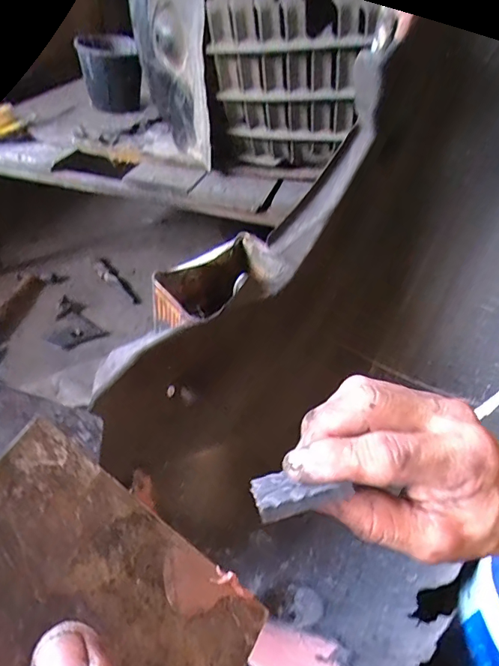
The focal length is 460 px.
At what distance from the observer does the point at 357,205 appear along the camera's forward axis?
803mm

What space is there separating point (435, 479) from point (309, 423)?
0.194 feet

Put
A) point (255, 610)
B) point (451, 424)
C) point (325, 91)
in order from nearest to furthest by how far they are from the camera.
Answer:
point (255, 610) < point (451, 424) < point (325, 91)

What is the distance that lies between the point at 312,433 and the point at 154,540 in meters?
0.083

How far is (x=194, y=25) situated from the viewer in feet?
1.780

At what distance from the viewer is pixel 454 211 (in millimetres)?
657

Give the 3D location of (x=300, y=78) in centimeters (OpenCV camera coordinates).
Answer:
(6.2, -31.0, 55.7)

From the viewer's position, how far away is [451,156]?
0.544 meters

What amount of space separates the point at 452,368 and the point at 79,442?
1.965 feet

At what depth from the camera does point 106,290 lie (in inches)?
34.11

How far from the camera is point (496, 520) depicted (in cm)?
20.1

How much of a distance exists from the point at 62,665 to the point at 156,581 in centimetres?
4.6

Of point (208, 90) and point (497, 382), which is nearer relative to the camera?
point (208, 90)

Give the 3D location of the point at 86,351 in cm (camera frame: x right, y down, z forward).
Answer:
(-26.7, 3.0, 74.8)

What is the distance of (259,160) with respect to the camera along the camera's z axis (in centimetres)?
66.1

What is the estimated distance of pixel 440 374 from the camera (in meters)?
0.684

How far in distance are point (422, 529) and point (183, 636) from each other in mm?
111

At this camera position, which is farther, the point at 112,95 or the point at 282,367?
the point at 112,95

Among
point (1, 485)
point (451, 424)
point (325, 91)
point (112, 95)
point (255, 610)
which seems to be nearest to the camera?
point (1, 485)

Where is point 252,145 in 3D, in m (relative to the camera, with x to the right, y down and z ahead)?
(0.004, -0.266, 0.649)

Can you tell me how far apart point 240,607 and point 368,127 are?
19.01 inches

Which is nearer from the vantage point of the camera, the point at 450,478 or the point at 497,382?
the point at 450,478

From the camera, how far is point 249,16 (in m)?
0.519
